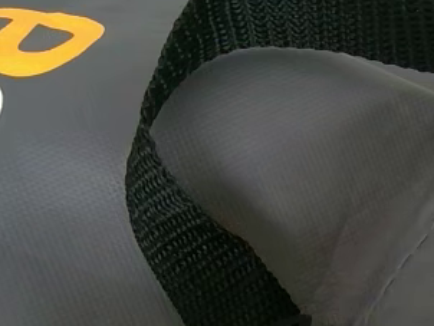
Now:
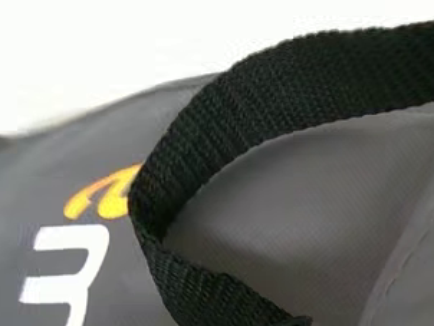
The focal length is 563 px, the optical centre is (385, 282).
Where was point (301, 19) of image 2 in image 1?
out of view
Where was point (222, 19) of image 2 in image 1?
out of view
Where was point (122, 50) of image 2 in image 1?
out of view
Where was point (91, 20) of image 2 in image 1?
out of view
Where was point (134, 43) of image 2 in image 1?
out of view
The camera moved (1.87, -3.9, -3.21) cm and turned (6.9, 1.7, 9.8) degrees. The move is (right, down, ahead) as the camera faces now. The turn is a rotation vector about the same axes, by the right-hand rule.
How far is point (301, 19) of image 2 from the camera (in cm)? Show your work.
Match in image 1: out of view, so can't triangulate
Depth ≈ 36.1 cm
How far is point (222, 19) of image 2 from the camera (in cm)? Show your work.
Match in image 1: out of view, so can't triangulate
Depth ≈ 33.6 cm
